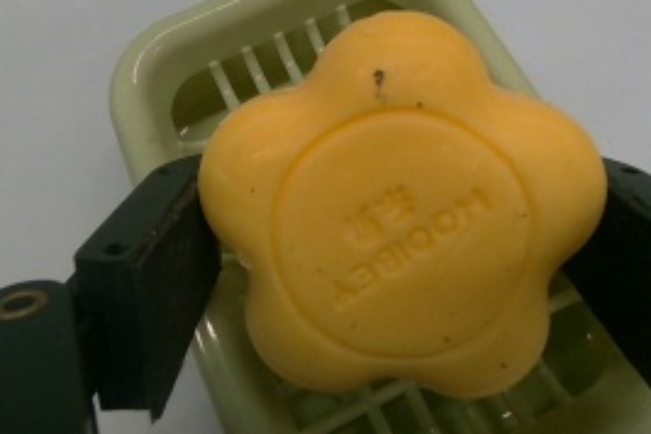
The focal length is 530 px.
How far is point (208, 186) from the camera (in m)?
0.073
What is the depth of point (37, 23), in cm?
16.2
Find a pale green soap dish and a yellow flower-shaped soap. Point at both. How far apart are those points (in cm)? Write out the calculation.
Pale green soap dish: at (232, 49), depth ≈ 12.9 cm
Yellow flower-shaped soap: at (403, 186), depth ≈ 6.7 cm
Offset across the image ≈ 4.5 cm
Depth offset = 12.9 − 6.7 = 6.2 cm
Distance = √(offset across the image² + depth offset²) = √(4.5² + 6.2²) = 7.7 cm
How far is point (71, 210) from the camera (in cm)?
14.2
